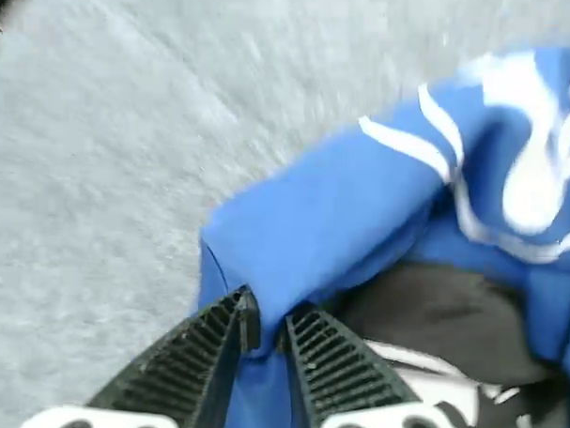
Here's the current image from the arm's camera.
i need the depth for the point at (237, 93) -> 22.7 centimeters
Please report the distance between the lens and the point at (70, 206). -> 23.3 centimeters
In this picture, how far from the camera is the point at (205, 62)? -> 22.9 centimeters
Which is nearest the camera out of the point at (146, 290) and the point at (158, 372)? -> the point at (158, 372)
Based on this photo, what's the distance between the point at (158, 372) and the point at (237, 93)? -> 16.9 centimeters
How far into the scene is the point at (409, 30), counting from the camera? -> 21.8 centimeters
How far off is the point at (70, 206) from the point at (409, 30)? -> 20.2 centimeters
please estimate depth for the point at (295, 97) -> 22.3 centimeters
